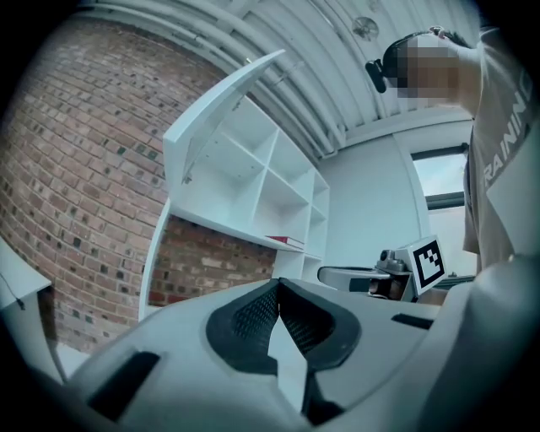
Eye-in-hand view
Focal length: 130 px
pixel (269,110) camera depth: 43 inches
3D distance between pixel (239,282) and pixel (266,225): 16 inches
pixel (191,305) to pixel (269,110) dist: 61 inches
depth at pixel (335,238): 49 inches
